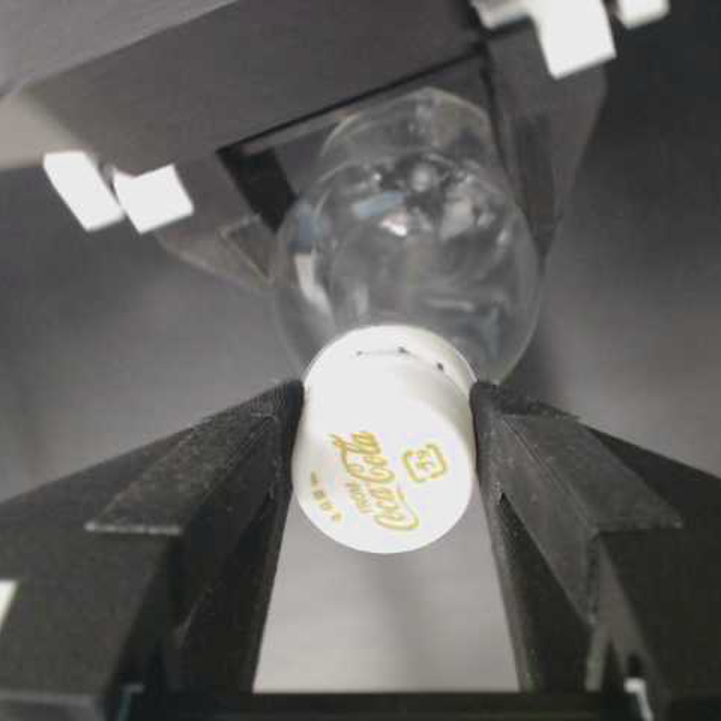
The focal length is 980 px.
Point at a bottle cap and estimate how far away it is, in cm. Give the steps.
Pixel: (385, 454)
Opposite edges: (383, 326), (383, 553)
Size in pixels = 553 - 326 = 227 px
True size ~ 4.1 cm
Distance from the camera = focal length * true size / size in pixels = 980 * 4.1 / 227 = 17.7 cm
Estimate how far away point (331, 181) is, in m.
0.226
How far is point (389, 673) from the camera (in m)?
0.439
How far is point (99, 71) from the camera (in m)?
0.131
